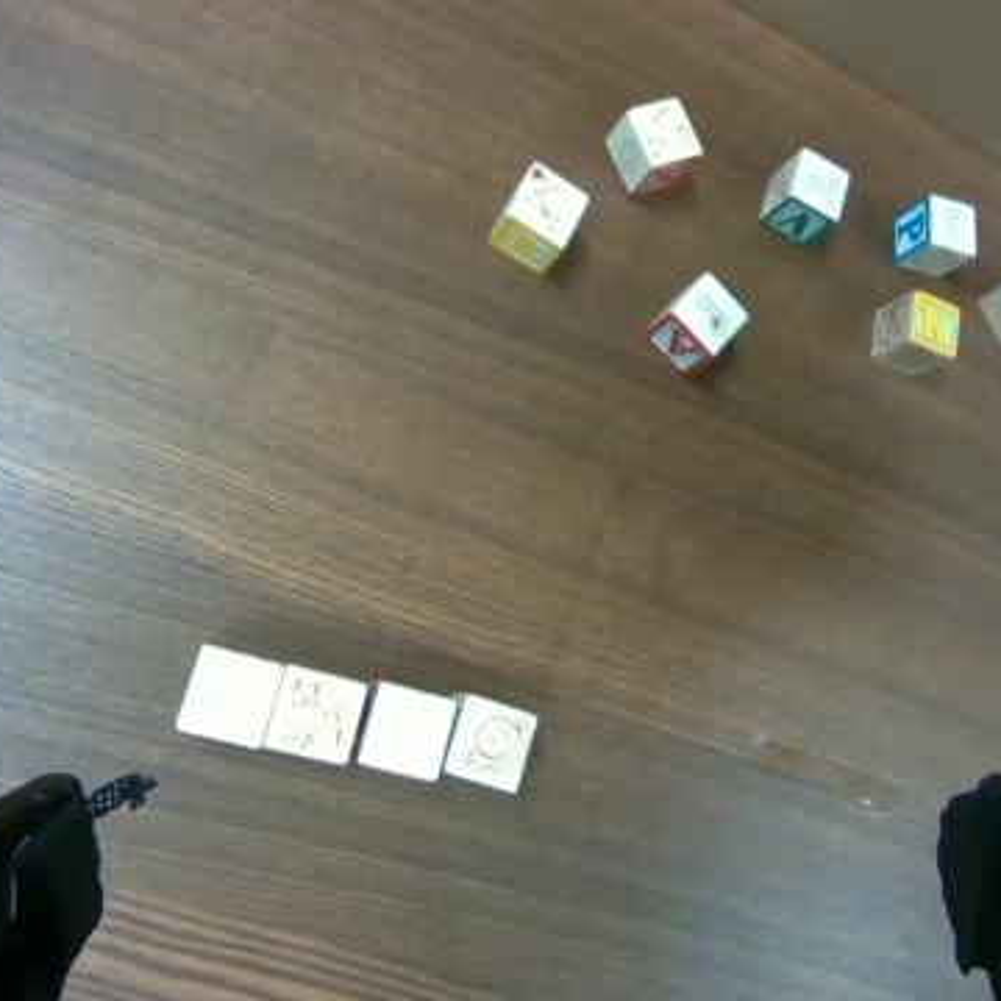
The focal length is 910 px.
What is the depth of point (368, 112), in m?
0.40
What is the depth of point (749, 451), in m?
0.44
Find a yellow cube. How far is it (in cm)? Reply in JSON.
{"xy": [916, 321], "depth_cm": 45.2}
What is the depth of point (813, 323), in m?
0.47
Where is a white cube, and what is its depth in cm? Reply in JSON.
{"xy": [496, 727], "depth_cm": 34.1}
